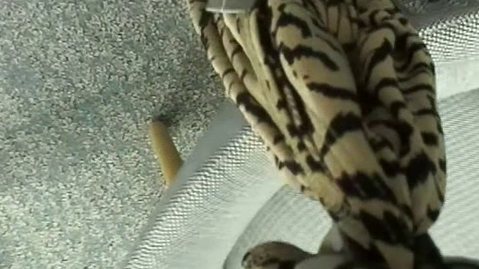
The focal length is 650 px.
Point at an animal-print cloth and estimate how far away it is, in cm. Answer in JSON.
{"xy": [320, 60], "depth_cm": 16.5}
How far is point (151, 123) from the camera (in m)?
1.16
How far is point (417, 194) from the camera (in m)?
0.16
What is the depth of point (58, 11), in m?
1.12
